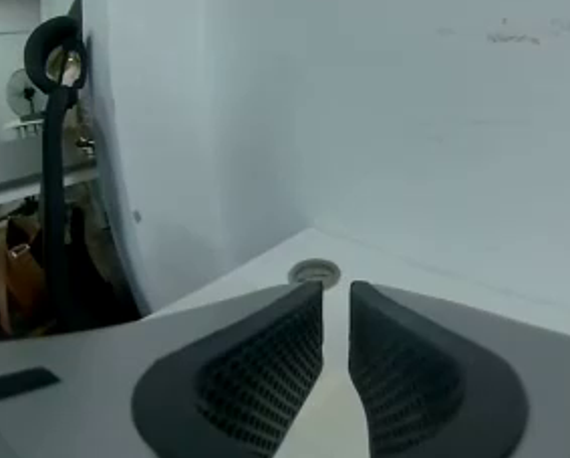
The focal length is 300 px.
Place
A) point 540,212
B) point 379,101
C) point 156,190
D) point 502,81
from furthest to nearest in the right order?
point 156,190 > point 379,101 > point 540,212 > point 502,81

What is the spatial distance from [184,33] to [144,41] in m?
0.085

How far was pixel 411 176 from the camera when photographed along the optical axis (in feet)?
1.071

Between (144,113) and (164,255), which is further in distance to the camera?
(164,255)

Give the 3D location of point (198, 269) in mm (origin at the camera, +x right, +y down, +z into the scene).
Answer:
(-206, 99, 752)

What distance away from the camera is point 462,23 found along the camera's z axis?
0.687 feet

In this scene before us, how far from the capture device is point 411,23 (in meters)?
0.244

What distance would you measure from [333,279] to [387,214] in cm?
10.6

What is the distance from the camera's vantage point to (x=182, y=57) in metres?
0.540

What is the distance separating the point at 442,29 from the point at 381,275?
300mm

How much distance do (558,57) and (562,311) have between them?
26.5 centimetres

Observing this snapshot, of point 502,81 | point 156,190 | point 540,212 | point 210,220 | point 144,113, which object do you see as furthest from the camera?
point 210,220

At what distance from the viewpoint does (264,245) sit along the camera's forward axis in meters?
0.630

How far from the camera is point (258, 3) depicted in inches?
15.28

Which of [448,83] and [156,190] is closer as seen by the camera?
[448,83]

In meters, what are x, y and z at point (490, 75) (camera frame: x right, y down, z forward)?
(0.189, -0.134, 0.215)

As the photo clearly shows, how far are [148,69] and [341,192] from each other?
1.403 ft

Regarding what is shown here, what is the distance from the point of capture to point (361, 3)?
0.274 m

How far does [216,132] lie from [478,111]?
0.507m

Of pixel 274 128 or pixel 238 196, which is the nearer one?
pixel 274 128

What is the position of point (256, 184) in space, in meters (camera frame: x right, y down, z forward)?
(-0.053, -0.080, 0.567)

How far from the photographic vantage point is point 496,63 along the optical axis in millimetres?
205

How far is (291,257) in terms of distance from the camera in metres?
0.441
